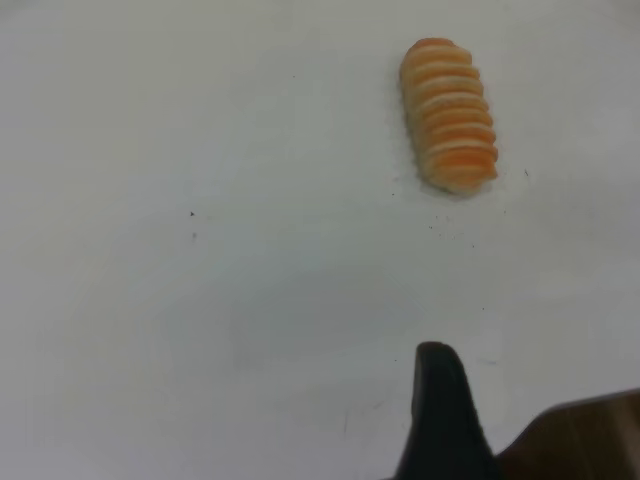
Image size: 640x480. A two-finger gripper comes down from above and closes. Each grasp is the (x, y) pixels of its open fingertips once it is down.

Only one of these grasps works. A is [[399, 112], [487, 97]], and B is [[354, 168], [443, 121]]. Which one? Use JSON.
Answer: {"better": "A", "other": "finger_hits_object"}

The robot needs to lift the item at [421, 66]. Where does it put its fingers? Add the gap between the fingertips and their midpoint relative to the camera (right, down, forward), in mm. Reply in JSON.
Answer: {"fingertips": [[397, 127], [499, 113]], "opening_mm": 85, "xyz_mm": [101, -106, 512]}

